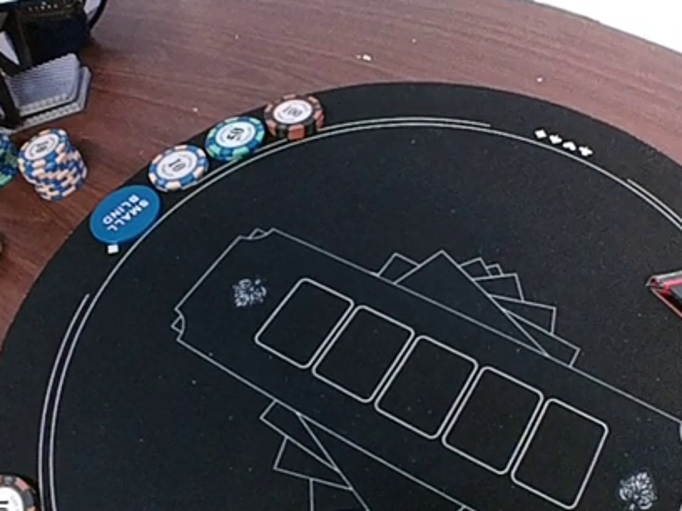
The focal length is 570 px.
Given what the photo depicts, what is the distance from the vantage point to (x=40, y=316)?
0.304m

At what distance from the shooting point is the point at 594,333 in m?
0.271

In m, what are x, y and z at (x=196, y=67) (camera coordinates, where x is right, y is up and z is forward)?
(-0.122, 0.163, 0.461)

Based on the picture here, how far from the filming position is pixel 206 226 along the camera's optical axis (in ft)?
1.104

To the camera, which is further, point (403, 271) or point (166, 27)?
point (166, 27)

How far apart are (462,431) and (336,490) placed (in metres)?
0.063

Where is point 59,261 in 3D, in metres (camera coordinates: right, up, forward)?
(-0.178, -0.001, 0.331)

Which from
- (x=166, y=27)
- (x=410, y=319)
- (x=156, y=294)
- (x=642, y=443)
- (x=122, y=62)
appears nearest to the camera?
(x=642, y=443)

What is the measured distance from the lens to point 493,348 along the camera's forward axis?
27.0cm

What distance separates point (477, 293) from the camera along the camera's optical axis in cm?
29.1

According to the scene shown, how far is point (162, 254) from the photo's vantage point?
0.325m

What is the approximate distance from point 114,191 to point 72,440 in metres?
0.173

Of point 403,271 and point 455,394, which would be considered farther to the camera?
point 403,271

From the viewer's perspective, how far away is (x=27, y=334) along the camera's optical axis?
297 millimetres

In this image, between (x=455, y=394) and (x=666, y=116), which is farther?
(x=666, y=116)

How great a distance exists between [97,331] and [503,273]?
226 mm

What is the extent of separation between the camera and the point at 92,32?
0.541 meters

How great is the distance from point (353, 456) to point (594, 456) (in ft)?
0.366

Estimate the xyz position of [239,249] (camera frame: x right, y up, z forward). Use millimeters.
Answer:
(-58, 4, 322)

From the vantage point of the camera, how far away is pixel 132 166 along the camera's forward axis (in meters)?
0.384

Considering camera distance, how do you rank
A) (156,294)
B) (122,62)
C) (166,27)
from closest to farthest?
1. (156,294)
2. (122,62)
3. (166,27)

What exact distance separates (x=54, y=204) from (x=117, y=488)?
0.222 metres

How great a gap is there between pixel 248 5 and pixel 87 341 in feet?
1.259
